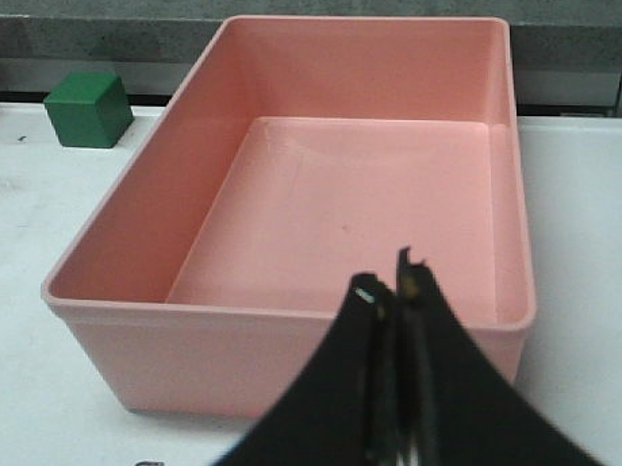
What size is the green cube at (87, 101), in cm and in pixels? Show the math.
Real span ≈ 6.6 cm
Edges: (87, 73), (87, 146)
Span in pixels = 146 - 73 = 73 px
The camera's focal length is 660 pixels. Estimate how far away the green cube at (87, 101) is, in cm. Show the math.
Distance from the camera = focal length × real span / span in pixels = 660 × 6.6 / 73 = 59.7 cm
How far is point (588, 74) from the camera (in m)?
0.59
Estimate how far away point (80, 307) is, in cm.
32.2
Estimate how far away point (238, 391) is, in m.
0.36
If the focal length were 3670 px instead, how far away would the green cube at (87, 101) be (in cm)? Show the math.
Distance from the camera = focal length × real span / span in pixels = 3670 × 6.6 / 73 = 331.8 cm
